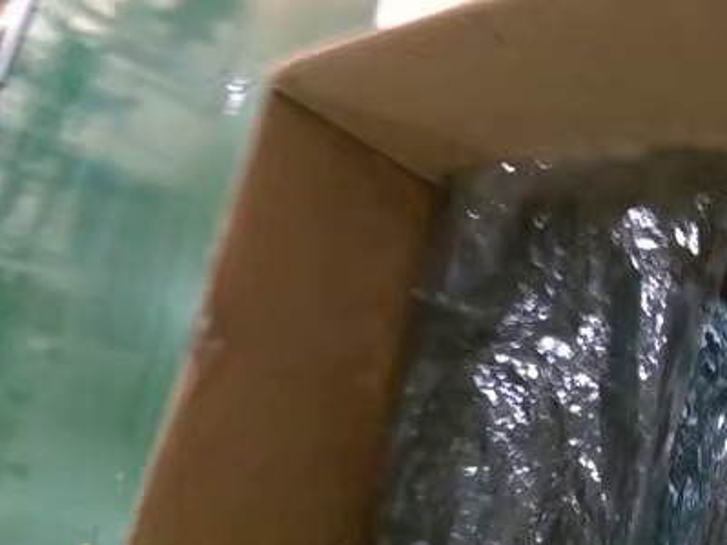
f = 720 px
How far away from the viewer does the point at [707, 128] sit?
[1] 0.09m [2] 0.23m [3] 0.06m [4] 0.14m
=> [2]
How far away from the viewer does the point at [394, 389] sit?
[1] 0.35m [2] 0.64m
=> [1]
How far away from the viewer does the point at [398, 494] sit?
[1] 0.16m [2] 0.04m [3] 0.07m [4] 0.33m
=> [4]
How far away from the viewer does the point at [248, 503] sit?
[1] 0.53m [2] 0.30m
=> [2]
How far away from the viewer does the point at [279, 387] sit?
[1] 0.30m [2] 0.14m
=> [1]
How far away from the viewer does the point at [655, 485] sit?
[1] 0.51m [2] 0.24m [3] 1.10m [4] 0.11m
=> [2]
What distance is the point at [593, 48] from the camera at?
[1] 0.21m [2] 0.12m
=> [1]
